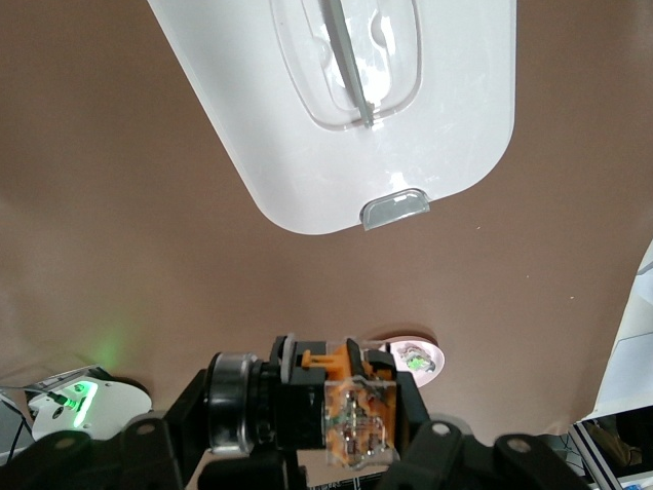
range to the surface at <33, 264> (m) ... 0.550
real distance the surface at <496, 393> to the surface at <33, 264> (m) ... 0.935
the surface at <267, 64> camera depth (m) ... 0.283
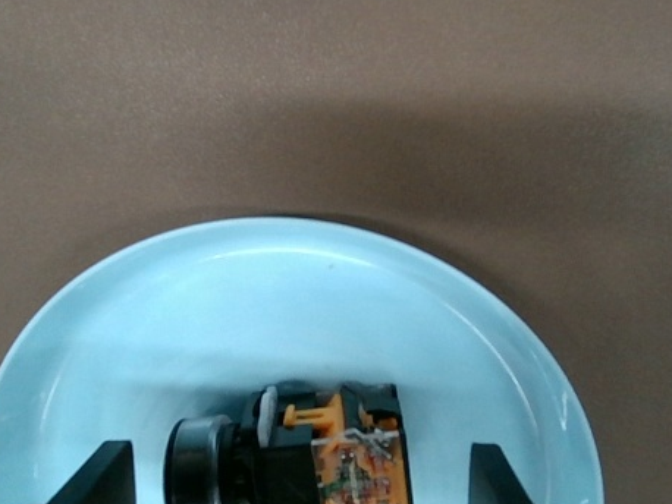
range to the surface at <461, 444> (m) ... 0.172
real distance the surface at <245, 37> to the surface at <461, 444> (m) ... 0.134
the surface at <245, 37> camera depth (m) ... 0.155
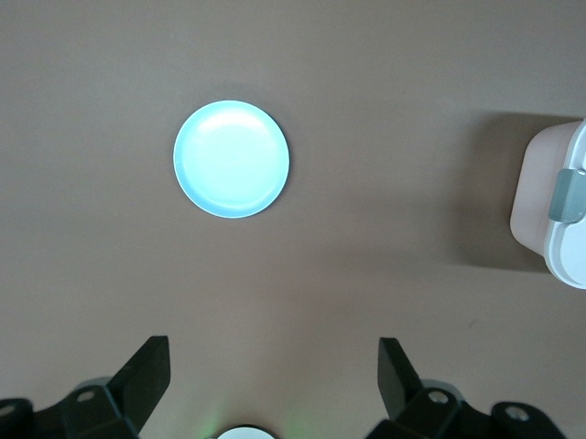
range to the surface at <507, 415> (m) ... 0.095
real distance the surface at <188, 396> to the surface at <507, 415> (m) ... 0.704
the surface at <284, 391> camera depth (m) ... 0.674
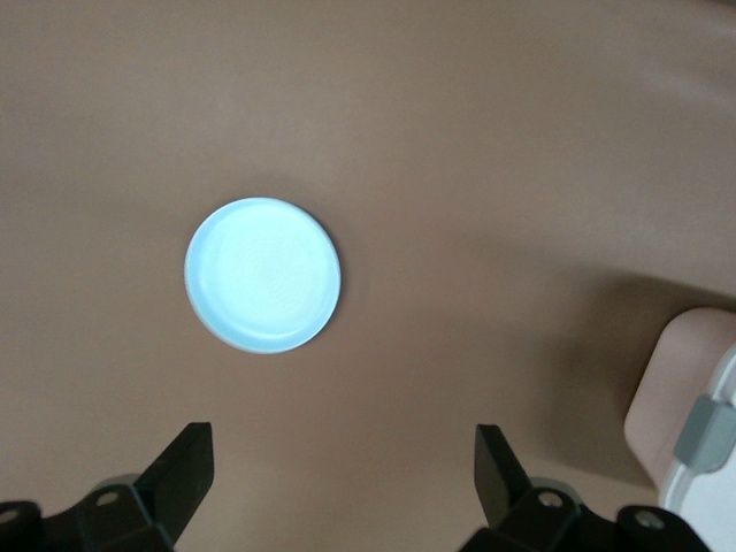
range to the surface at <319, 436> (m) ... 0.582
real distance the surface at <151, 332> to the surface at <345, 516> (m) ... 0.357
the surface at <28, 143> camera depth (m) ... 0.533
